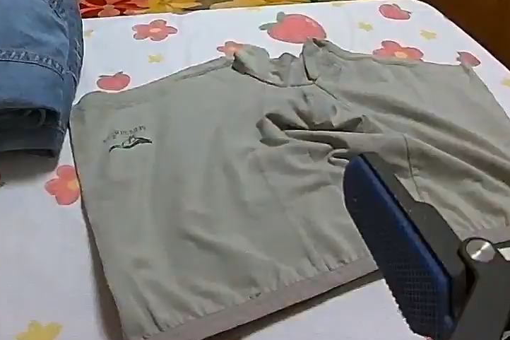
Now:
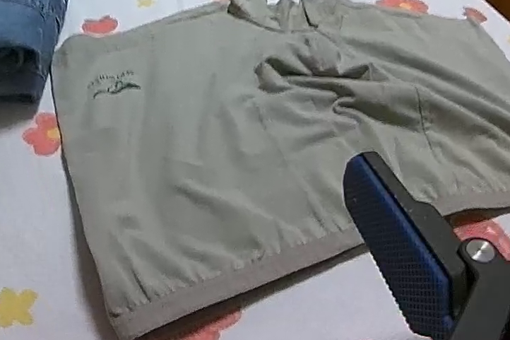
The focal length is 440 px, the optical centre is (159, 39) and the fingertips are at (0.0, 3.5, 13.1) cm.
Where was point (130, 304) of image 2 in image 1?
[145, 334]
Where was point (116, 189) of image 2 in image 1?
[131, 235]
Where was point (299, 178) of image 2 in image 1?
[295, 223]
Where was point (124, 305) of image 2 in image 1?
[139, 334]
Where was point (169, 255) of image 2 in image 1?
[179, 292]
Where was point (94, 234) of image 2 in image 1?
[112, 273]
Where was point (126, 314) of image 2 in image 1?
out of view
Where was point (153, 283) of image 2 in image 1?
[165, 316]
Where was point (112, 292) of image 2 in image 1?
[129, 324]
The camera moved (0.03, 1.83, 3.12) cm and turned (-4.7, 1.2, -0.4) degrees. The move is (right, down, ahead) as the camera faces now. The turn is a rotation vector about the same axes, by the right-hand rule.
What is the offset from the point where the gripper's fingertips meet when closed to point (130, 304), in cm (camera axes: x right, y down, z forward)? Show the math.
In image 1: (145, 334)
Lens distortion: too large to triangulate
Depth by eye ≈ 16.8 cm
Right of the camera ≈ -1.3 cm
Down from the camera ≈ 11.7 cm
Offset = (right, down, depth) - fingertips = (-1.3, 11.7, 16.8) - (0.0, 3.5, 13.1) = (-1.3, 8.2, 3.7) cm
Between the fingers? no
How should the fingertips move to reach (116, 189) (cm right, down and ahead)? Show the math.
In image 1: (131, 235)
Lens distortion: too large to triangulate
Depth by eye ≈ 24.0 cm
Right of the camera ≈ -2.4 cm
Down from the camera ≈ 8.6 cm
Offset = (right, down, depth) - fingertips = (-2.4, 8.6, 24.0) - (0.0, 3.5, 13.1) = (-2.4, 5.1, 10.9) cm
Between the fingers? no
